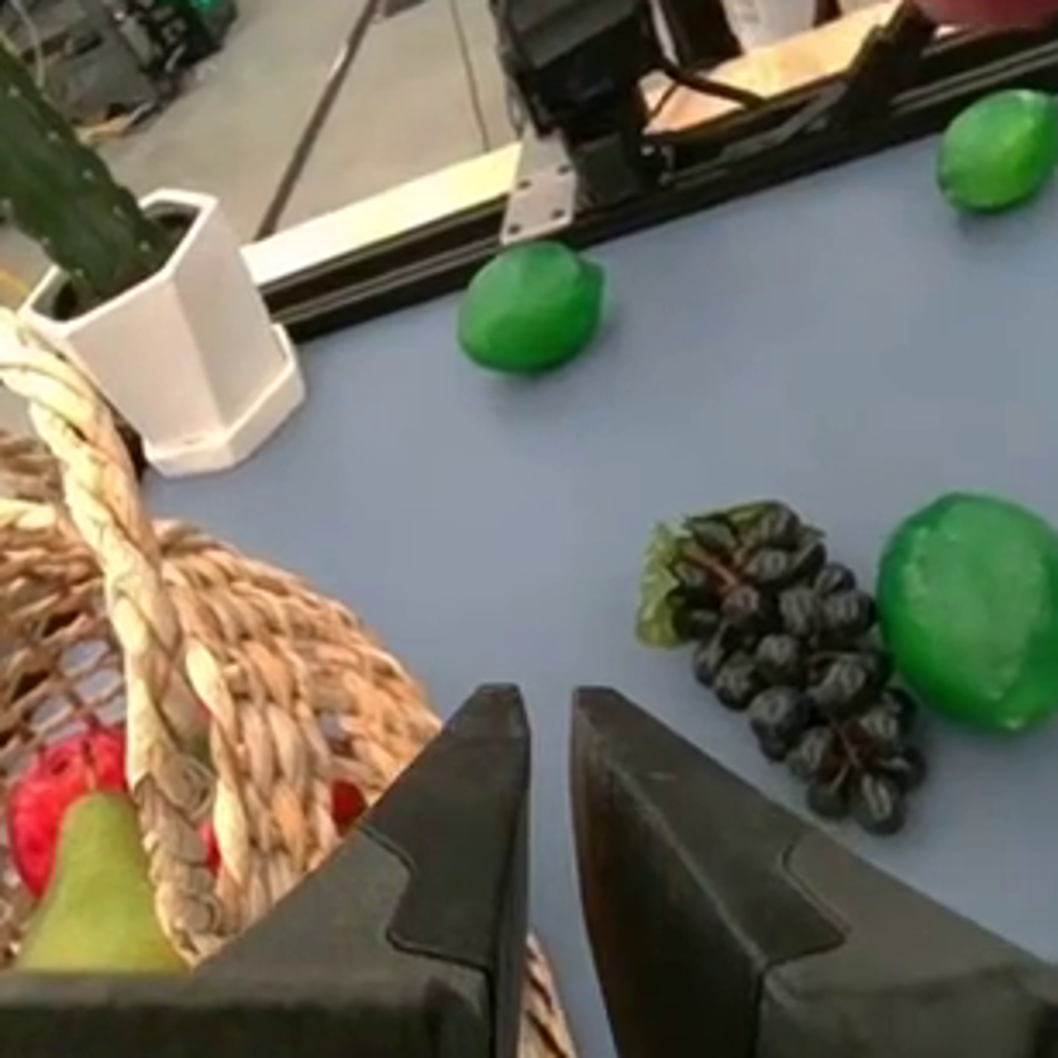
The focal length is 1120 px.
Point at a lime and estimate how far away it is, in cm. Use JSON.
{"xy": [529, 318], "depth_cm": 61.3}
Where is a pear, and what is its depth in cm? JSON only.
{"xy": [91, 928], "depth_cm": 39.9}
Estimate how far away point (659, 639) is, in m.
0.454
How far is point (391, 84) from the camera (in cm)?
351.2
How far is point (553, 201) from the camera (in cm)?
72.8
